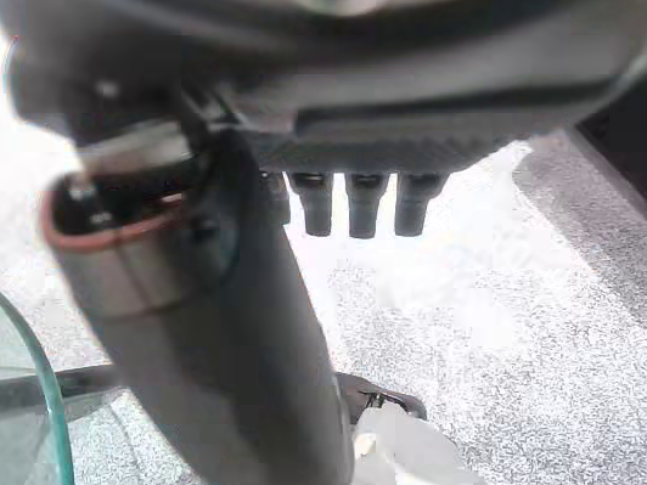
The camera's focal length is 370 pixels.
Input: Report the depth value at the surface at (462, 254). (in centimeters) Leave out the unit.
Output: 61.6
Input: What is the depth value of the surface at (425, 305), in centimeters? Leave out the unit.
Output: 59.5
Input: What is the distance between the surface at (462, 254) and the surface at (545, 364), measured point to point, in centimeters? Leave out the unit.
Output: 20.9
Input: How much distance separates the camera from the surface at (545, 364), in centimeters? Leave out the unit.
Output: 54.5
